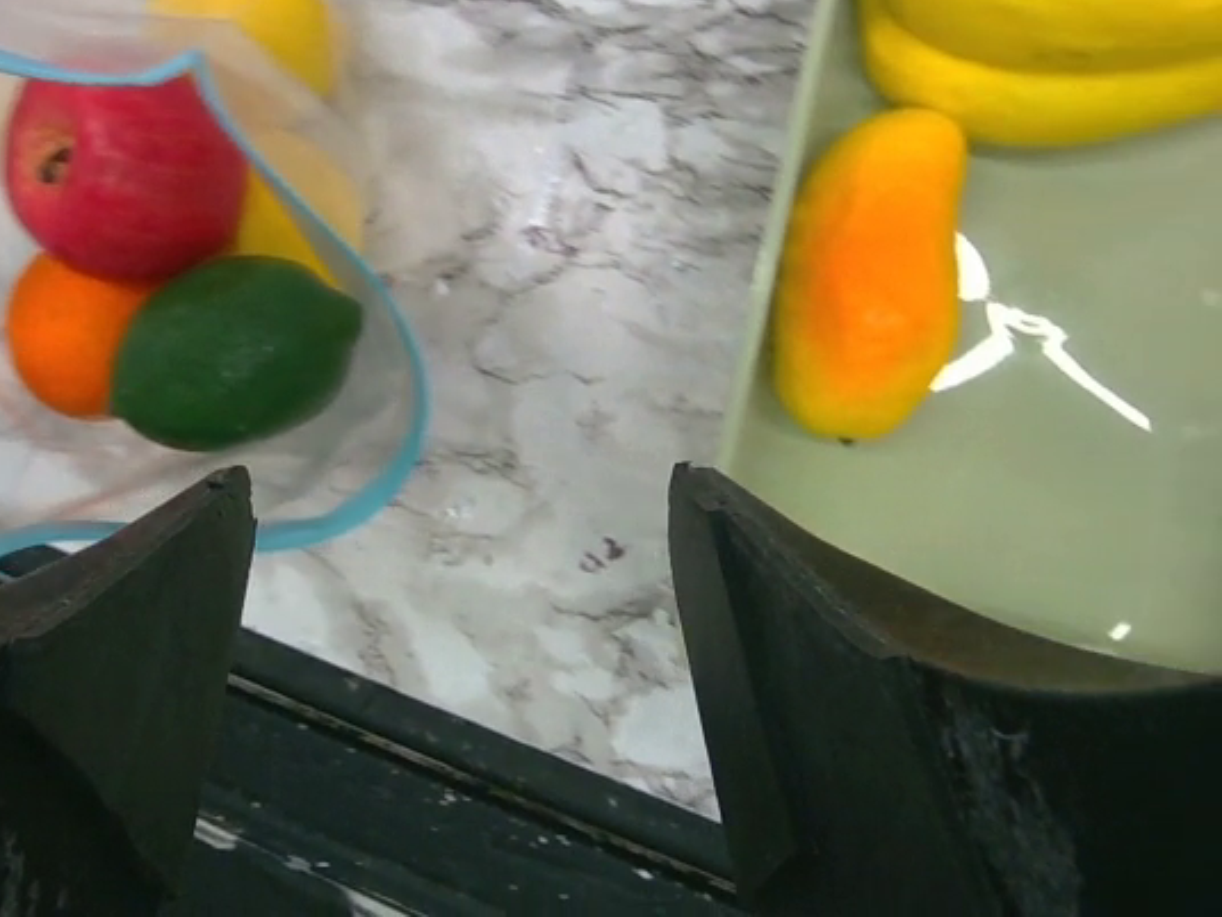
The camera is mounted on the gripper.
Prompt: If we want the banana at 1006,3 and the dark green fruit at 235,352 less likely to touch, which way should the banana be nudged sideways in the picture, left or right?
1) right
2) left
Response: 1

Prompt: To push the red apple away from the banana, which side of the red apple does my hand go on, left or right, from the camera's view?
1) left
2) right
Response: 2

Prompt: In top-left-origin pixel coordinates, is the y of the dark green fruit at 235,352 minus the y of the red apple negative or positive?
1) positive
2) negative
Response: 1

